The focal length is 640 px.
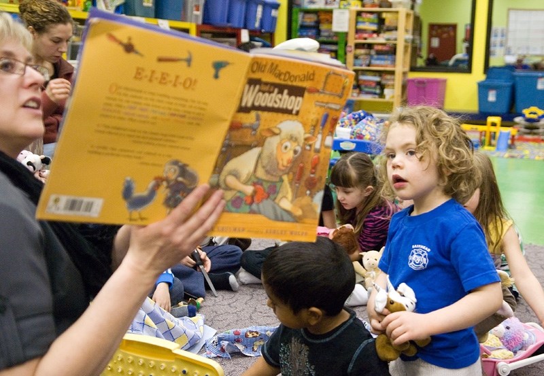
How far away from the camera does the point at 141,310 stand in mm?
2371

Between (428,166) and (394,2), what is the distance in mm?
7402

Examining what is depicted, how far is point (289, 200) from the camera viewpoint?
0.97 meters

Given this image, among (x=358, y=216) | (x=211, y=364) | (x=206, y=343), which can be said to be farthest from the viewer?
(x=358, y=216)

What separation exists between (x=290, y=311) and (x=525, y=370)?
128cm

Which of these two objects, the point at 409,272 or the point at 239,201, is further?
the point at 409,272

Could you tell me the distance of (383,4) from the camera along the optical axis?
27.8ft

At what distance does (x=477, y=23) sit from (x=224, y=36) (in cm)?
486

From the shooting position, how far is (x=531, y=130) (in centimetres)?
811

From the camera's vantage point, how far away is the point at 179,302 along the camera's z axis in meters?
2.93

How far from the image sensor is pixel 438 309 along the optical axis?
142 cm

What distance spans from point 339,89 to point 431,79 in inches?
358

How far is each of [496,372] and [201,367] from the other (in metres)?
1.16

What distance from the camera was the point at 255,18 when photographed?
6.60 metres

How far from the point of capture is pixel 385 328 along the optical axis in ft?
4.82

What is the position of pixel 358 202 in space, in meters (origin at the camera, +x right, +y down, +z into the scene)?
(0.43, 0.07, 3.21)

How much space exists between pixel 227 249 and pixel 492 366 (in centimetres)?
166

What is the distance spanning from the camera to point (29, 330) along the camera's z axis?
0.82 metres

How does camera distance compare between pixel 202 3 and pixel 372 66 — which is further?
pixel 372 66

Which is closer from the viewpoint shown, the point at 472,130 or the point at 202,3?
the point at 202,3

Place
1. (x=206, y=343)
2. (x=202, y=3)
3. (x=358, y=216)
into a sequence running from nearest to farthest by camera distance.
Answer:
(x=206, y=343) < (x=358, y=216) < (x=202, y=3)

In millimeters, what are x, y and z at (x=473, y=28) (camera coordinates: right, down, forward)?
(3059, -2424, 9727)

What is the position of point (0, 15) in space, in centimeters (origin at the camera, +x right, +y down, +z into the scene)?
(-43, -27, 102)
